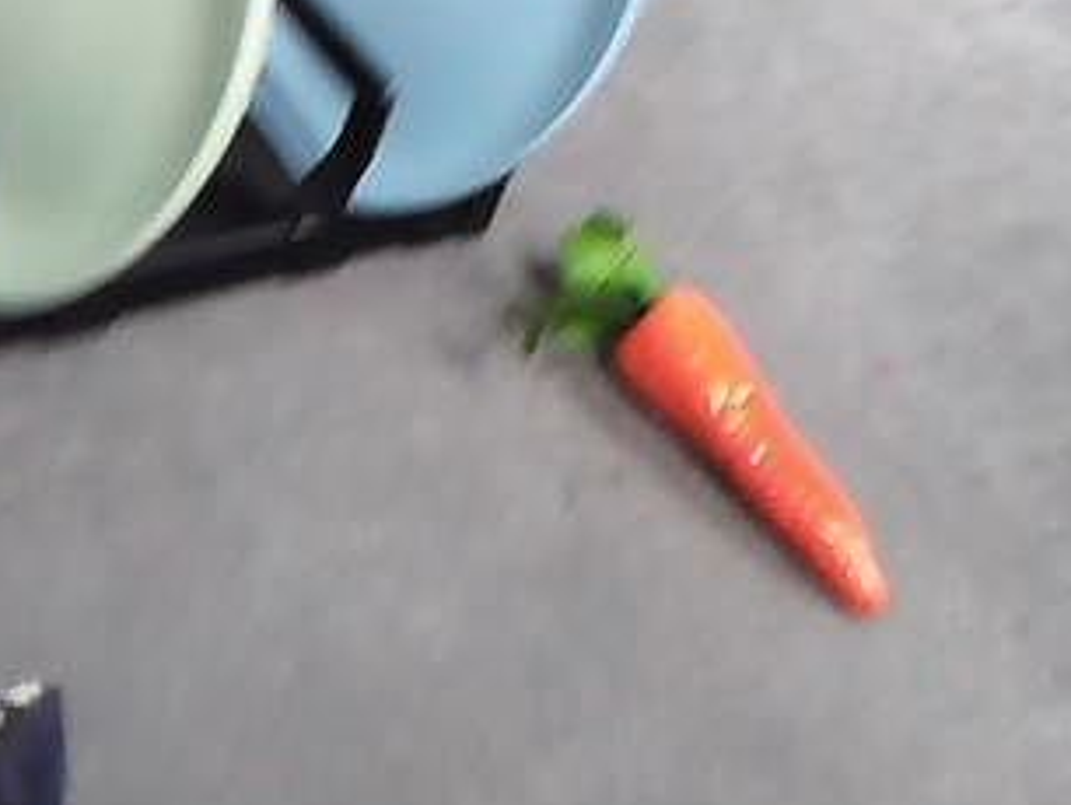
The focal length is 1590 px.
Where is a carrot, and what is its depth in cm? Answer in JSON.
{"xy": [677, 355], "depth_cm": 57.9}
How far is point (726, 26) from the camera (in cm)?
80.6
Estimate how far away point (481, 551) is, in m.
0.520
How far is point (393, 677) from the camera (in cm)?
47.4
